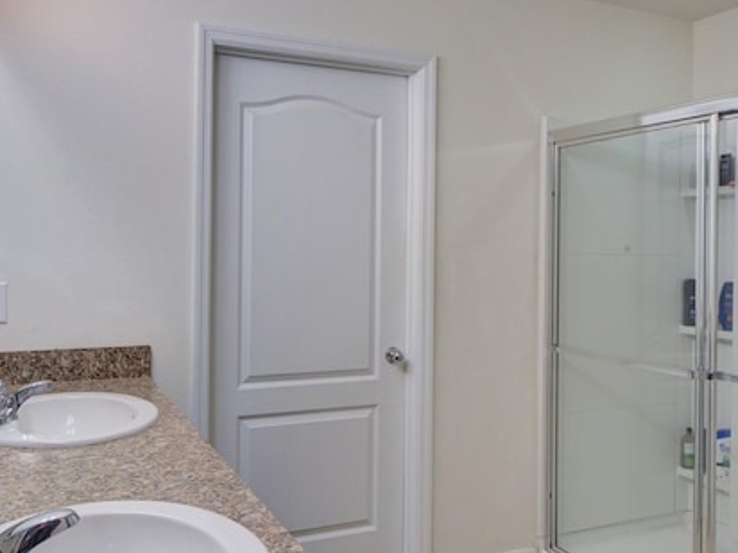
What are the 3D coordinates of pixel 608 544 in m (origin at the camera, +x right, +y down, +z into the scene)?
(0.93, 1.04, 2.71)

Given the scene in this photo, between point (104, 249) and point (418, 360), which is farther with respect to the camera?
point (418, 360)

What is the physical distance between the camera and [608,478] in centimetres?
280

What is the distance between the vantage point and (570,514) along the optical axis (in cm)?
280

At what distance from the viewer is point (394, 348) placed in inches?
101

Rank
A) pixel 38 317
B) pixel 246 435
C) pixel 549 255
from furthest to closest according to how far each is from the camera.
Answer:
pixel 549 255 → pixel 246 435 → pixel 38 317

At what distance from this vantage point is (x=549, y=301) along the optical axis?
2792 mm

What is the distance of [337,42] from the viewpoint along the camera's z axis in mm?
2352

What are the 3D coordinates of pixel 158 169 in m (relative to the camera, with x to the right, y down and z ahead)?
(-0.68, -0.35, 2.10)

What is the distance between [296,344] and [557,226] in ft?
3.92

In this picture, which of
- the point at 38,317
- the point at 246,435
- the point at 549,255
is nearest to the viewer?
the point at 38,317

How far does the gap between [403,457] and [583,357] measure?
0.82 m

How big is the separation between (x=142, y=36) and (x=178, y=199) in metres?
0.53

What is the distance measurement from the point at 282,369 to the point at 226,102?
97 cm

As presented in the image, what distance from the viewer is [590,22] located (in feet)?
9.39

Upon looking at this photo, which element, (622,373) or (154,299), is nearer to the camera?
(154,299)

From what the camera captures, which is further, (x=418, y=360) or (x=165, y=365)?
(x=418, y=360)

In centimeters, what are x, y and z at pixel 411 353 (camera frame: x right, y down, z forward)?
(16, 29, 257)

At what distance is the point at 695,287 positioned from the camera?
230 cm

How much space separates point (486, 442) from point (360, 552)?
0.64 meters

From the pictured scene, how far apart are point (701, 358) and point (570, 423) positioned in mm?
678

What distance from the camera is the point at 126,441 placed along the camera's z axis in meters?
1.42

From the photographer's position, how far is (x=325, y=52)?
2.33 meters
